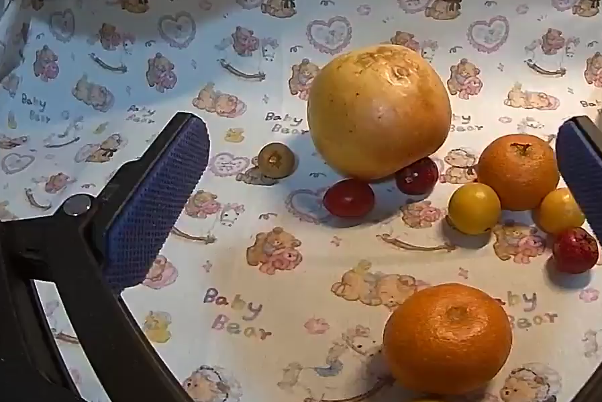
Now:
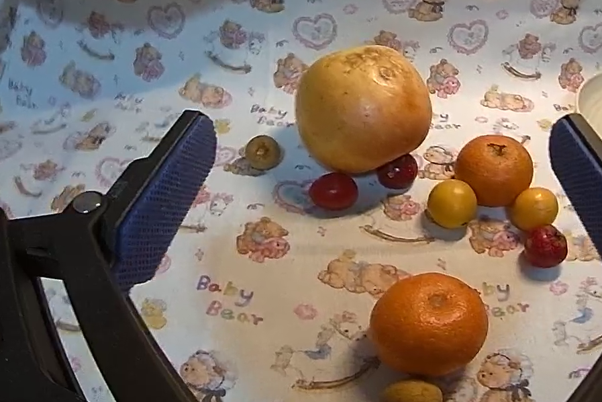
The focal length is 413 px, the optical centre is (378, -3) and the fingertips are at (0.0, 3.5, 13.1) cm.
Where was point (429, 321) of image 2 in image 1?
[445, 336]
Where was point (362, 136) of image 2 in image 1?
[376, 139]
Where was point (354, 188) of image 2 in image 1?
[371, 195]
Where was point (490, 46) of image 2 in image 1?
[512, 43]
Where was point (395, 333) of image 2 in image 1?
[409, 350]
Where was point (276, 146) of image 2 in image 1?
[289, 153]
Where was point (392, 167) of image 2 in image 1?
[410, 172]
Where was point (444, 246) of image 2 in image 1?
[466, 254]
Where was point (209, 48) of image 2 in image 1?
[221, 56]
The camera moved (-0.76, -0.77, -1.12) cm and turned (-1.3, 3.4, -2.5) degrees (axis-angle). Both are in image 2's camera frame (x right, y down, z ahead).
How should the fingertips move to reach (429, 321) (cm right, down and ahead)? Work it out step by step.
Same point in image 1: (445, 336)
Lens distortion: noticeable, but triangulation still works here
Corrected for the turn = (445, 336) rotated by (1.3, -3.4, 2.5) degrees = (405, 320)
Shift in x = 405 - 429 = -24 px
Pixels from centre = 405 - 378 = 27 px
Depth = (focal length × move right - pixels from centre × move ahead) / shift = (413 × (-0.76) - 27 × (-1.12)) / (-24) = (-313.88 - (-30.24)) / (-24) = -283.64 / (-24) = 11.8 cm
Right of the camera ≈ 1.9 cm
Down from the camera ≈ 12.0 cm
Offset = (right, down, depth) - fingertips = (1.9, 12.0, 11.8) - (0.0, 3.5, 13.1) = (1.9, 8.5, -1.3) cm
Would closing now pinch that exact spot? no
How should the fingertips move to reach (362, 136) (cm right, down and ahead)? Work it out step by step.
Same point in image 1: (376, 139)
Lens distortion: small
Corrected for the turn = (376, 139) rotated by (1.3, -3.4, 2.5) degrees = (346, 128)
Shift in x = 346 - 362 = -16 px
Pixels from centre = 346 - 378 = -32 px
Depth = (focal length × move right - pixels from centre × move ahead) / shift = (413 × (-0.76) - (-32) × (-1.12)) / (-16) = (-313.88 - 35.84) / (-16) = -349.72 / (-16) = 21.9 cm
Right of the camera ≈ -0.9 cm
Down from the camera ≈ 7.6 cm
Offset = (right, down, depth) - fingertips = (-0.9, 7.6, 21.9) - (0.0, 3.5, 13.1) = (-0.9, 4.1, 8.8) cm
Would closing now pinch that exact spot? no
